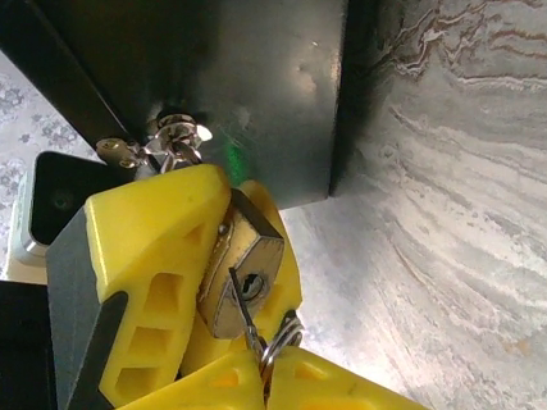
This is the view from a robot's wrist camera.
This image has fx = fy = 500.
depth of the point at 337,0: 12.6 cm
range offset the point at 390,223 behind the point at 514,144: 8.1 cm
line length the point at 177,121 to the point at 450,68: 8.3 cm
